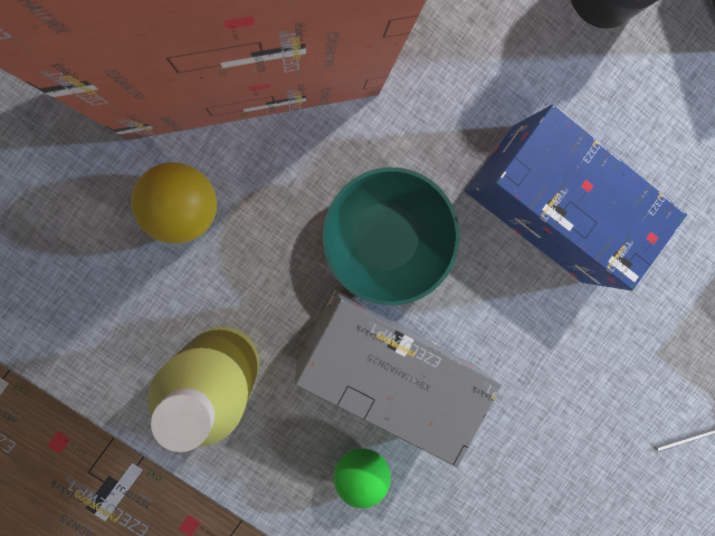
Looking at the point at <634, 296> and the ball @ <173, 202>, the one further back is the point at <634, 296>.
A straight line from the ball @ <173, 202> to the point at <346, 480> would be 23.0 centimetres long.
When the box @ <394, 379> and the bowl @ <391, 236> are compared by camera distance, the farther is the bowl.
The actual distance between the bowl @ <391, 236> and the point at <440, 466> is close to 18.9 centimetres.
The point at <580, 276> sits deeper in the scene than the point at <585, 202>, by 6.5 centimetres.
The point at <346, 480> is at a depth of 42.4 centimetres.
The camera is separated from the point at <517, 237> by 46.5 centimetres.
The camera's distance to the point at <453, 411> comes out to 38.7 centimetres.
